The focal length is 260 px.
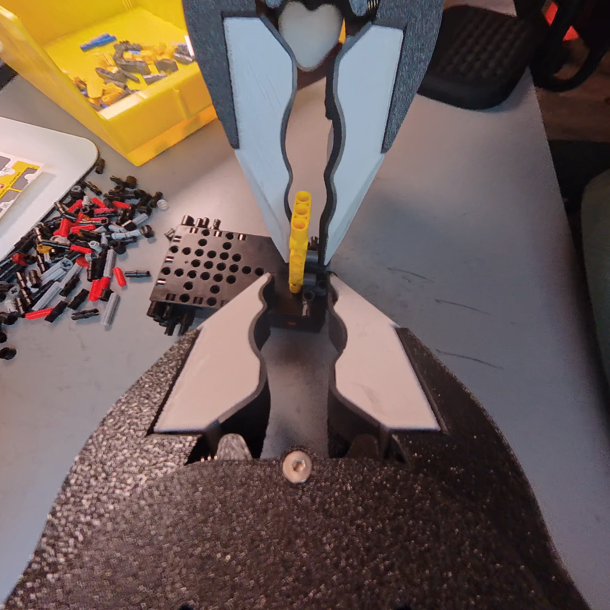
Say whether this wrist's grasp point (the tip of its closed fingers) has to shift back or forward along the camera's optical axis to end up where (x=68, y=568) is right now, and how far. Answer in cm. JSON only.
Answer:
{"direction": "back", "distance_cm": 11.1}

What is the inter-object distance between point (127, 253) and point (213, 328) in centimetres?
15.6

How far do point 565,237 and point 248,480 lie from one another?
11.18 inches

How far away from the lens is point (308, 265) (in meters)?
0.154

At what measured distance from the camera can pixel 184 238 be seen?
170 millimetres

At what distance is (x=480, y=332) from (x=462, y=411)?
134mm

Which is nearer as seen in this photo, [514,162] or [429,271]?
[429,271]

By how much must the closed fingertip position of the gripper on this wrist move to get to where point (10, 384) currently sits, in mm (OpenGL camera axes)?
(-185, -64, -8)

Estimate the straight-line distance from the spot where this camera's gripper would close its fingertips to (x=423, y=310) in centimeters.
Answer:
9.1

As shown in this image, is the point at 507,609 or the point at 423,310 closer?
the point at 507,609

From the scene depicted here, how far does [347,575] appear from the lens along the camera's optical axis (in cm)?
3.9

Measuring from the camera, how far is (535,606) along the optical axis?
37mm

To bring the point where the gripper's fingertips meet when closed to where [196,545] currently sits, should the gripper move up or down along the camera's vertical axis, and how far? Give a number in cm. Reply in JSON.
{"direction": "down", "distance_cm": 5.4}

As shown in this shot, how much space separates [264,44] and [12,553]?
261 mm

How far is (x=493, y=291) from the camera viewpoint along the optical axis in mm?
187

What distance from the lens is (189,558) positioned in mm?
41

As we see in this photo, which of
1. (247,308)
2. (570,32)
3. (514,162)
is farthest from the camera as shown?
(570,32)

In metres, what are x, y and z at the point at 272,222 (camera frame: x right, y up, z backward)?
(-0.018, 0.044, -0.137)

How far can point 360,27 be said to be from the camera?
10.1cm

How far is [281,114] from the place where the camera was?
109 mm

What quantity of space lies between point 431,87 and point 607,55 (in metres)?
2.474

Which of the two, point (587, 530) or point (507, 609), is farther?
point (587, 530)

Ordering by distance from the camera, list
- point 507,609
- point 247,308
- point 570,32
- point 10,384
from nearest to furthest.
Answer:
point 507,609, point 247,308, point 10,384, point 570,32

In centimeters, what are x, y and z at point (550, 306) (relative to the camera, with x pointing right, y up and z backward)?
(17.5, -0.1, -18.2)

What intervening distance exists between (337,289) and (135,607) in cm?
10.5

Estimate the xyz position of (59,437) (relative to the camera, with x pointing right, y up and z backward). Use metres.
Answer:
(-0.143, -0.078, -0.149)

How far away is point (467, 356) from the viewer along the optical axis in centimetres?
16.9
